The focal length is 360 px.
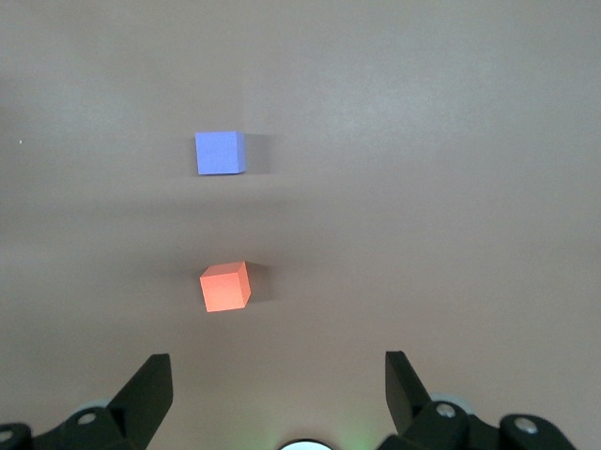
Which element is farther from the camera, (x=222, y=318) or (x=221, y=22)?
(x=222, y=318)

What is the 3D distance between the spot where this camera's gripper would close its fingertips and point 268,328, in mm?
502

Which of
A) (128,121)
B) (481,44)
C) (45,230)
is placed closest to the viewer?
(481,44)

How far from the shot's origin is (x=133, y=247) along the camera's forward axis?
62.2cm

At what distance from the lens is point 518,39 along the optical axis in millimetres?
533

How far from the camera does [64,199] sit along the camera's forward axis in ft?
1.99

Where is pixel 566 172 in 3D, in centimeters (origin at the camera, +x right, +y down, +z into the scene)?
(41.9, -8.5, 57.2)

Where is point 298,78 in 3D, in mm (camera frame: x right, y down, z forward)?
(-7, -228, 555)

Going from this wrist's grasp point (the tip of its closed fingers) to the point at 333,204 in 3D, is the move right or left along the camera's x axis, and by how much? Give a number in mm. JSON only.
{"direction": "right", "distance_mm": 61}

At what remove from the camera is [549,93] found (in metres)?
0.55

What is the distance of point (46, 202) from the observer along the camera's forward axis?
0.61m

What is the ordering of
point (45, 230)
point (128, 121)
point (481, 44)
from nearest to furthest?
point (481, 44)
point (128, 121)
point (45, 230)

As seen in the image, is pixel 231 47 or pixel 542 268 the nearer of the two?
pixel 231 47

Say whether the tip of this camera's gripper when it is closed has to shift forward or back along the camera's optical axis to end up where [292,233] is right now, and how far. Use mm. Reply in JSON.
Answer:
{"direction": "forward", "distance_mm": 445}

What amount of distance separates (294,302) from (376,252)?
0.17 metres

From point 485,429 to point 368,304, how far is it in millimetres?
538

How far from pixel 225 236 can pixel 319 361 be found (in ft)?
0.93

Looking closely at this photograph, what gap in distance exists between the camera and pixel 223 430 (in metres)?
0.70

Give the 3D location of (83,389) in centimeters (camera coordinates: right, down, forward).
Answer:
(-41.9, 31.1, 68.6)

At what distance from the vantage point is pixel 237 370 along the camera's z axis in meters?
0.67

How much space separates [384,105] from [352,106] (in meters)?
0.05

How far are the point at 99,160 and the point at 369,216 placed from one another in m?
0.45

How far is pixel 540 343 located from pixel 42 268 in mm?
889

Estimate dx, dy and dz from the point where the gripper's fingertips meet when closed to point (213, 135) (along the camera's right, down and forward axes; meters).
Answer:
(-0.117, -0.190, 0.355)

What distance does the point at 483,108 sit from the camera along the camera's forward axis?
55.6 centimetres

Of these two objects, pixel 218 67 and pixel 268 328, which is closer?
pixel 218 67

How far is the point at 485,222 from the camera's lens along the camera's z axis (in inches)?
23.37
